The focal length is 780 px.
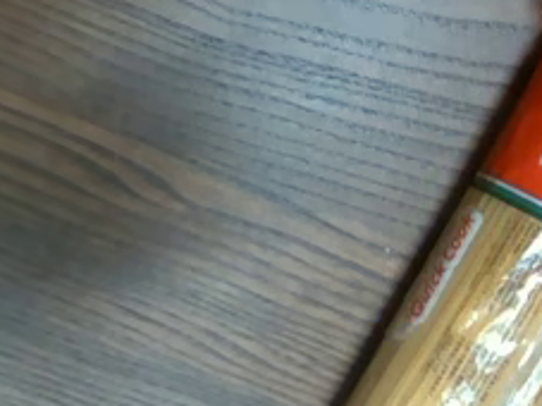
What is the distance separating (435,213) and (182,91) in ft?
0.331

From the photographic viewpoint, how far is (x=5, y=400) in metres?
0.270

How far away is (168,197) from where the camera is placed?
26.4cm

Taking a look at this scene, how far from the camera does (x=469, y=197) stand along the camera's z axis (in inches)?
10.75

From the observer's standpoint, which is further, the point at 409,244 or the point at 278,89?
the point at 409,244

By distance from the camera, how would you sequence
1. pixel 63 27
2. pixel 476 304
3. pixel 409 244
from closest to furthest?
pixel 63 27 → pixel 476 304 → pixel 409 244

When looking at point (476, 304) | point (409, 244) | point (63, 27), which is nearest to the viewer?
point (63, 27)

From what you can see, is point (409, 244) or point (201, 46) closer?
point (201, 46)

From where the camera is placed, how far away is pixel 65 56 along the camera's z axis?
0.246m

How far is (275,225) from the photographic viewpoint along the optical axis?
0.898 ft

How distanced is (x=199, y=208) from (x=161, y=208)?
0.013 metres

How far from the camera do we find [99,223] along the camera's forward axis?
0.857 feet

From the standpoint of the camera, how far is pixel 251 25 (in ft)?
0.840

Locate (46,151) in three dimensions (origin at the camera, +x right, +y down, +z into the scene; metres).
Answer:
(-0.075, -0.017, 0.252)

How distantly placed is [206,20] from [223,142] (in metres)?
0.041

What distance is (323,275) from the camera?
0.924ft

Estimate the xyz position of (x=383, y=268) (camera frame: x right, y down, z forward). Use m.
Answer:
(0.039, 0.023, 0.286)

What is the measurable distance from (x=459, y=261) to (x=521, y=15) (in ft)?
0.286

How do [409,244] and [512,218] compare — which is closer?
[512,218]

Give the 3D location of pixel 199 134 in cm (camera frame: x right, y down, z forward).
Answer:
(-2.5, -2.3, 26.1)

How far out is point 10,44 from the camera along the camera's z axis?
0.242 meters

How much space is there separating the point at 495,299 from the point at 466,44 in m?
0.087
